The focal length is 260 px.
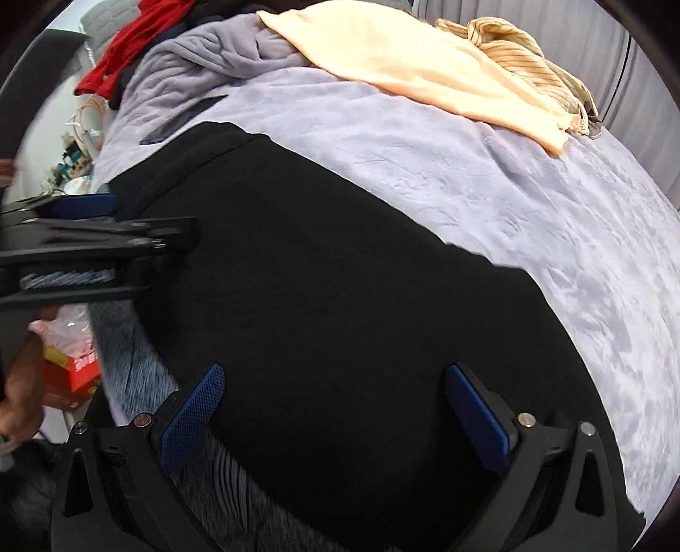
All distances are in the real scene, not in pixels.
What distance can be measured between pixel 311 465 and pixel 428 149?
0.246 metres

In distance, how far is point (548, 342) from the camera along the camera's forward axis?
107mm

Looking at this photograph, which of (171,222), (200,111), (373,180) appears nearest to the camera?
(171,222)

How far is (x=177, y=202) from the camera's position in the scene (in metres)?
0.150

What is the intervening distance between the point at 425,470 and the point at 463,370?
0.150ft

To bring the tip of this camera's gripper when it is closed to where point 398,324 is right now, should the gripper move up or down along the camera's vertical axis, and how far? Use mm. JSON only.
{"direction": "up", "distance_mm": 20}

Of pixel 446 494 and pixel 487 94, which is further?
pixel 487 94

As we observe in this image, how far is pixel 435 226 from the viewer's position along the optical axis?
0.498 feet

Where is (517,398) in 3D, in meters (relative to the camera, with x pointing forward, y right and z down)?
(0.096, 0.091, 0.054)

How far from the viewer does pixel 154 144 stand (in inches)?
8.47

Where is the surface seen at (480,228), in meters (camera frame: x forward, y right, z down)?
(0.154, 0.101, -0.041)

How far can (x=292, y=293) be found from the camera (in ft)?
0.403

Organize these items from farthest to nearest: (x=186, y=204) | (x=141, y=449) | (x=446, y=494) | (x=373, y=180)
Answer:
(x=373, y=180) > (x=186, y=204) > (x=446, y=494) > (x=141, y=449)

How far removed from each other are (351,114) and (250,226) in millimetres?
185

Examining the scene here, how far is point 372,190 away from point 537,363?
15.0 cm

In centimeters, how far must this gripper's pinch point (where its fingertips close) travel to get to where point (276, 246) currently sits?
6.7

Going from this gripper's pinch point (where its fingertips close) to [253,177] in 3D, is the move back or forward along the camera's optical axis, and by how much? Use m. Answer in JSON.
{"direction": "forward", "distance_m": 0.028}

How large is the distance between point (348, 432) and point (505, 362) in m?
0.083

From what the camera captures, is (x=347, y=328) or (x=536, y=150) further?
(x=536, y=150)

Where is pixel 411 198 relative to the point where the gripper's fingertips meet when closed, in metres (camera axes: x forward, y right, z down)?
(0.036, 0.052, -0.098)

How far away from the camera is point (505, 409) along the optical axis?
0.222ft

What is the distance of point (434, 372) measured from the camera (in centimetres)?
10.6

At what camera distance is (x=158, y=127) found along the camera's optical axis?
0.252 metres

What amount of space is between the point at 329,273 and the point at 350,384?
5.4 cm

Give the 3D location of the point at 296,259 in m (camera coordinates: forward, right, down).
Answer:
(0.131, -0.019, -0.015)

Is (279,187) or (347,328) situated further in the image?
(279,187)

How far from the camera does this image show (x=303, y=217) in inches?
5.63
